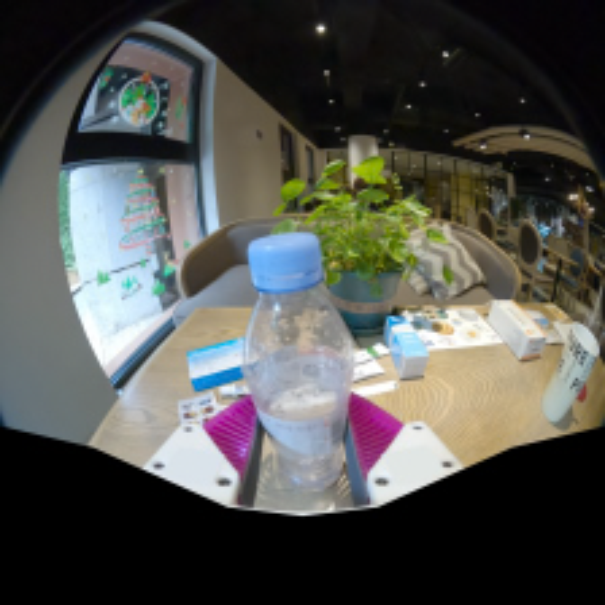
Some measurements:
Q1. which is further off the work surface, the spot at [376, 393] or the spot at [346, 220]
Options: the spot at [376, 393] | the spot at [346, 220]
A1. the spot at [346, 220]

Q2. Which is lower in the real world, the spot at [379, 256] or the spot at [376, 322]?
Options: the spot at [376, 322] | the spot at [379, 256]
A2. the spot at [376, 322]

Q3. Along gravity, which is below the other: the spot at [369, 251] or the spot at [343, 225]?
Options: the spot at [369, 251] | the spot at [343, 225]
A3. the spot at [369, 251]

